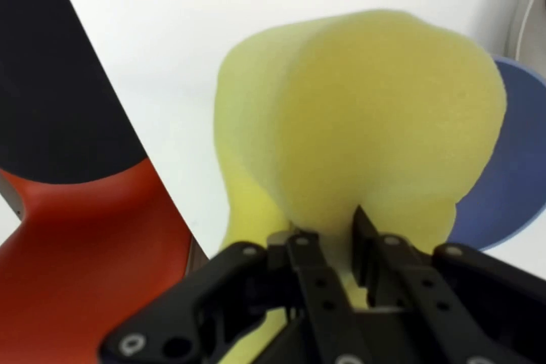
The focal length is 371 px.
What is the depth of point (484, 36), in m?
0.31
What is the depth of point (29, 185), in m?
0.74
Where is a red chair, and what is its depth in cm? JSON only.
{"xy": [82, 267], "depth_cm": 59.1}
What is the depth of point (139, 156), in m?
0.71
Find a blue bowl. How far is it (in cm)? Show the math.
Location: (521, 162)
Opposite edges: (496, 245), (540, 76)
Span in the image = √((540 − 496)² + (245 − 76)²) = 175 px
True span ≈ 12.1 cm
Depth = focal length × true span ÷ span in the image = 371 × 12.1 ÷ 175 = 25.7 cm
